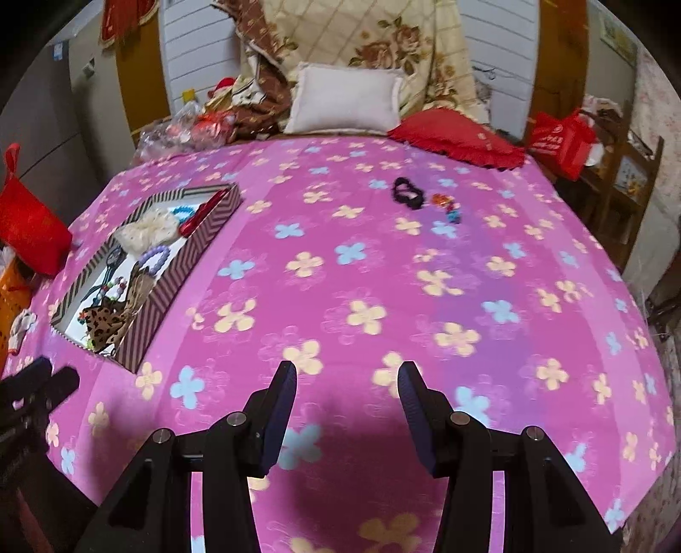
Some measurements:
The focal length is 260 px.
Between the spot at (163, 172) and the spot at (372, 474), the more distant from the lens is the spot at (163, 172).
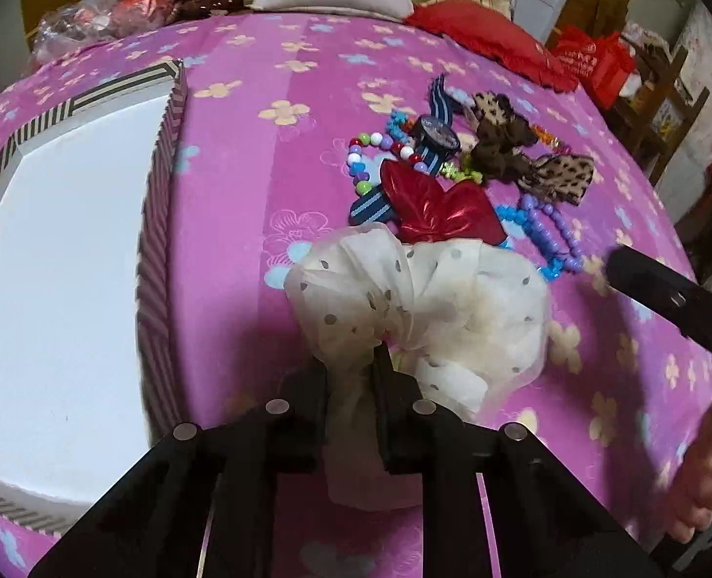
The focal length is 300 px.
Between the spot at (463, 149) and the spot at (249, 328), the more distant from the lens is the spot at (463, 149).
